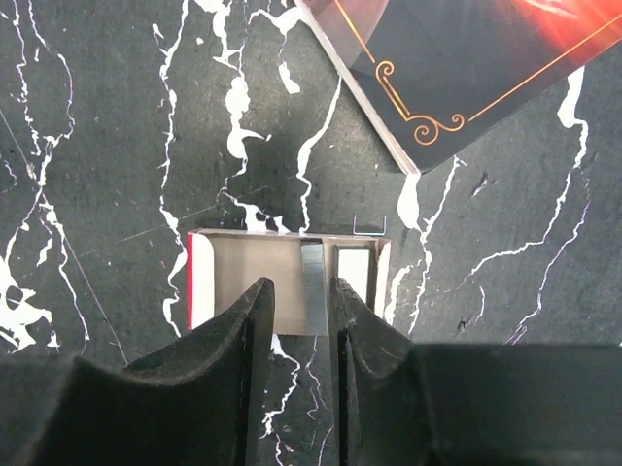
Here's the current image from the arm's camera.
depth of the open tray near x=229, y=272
Around 16.4 cm
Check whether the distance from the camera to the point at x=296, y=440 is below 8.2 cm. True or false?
False
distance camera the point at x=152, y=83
Around 15.1 cm
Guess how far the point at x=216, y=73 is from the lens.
Around 15.1 cm
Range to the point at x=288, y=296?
Around 16.7 cm
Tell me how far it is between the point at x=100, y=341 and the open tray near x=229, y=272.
Around 6.1 cm
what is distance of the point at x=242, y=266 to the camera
Around 16.4 cm
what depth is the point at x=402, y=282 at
Around 17.2 cm
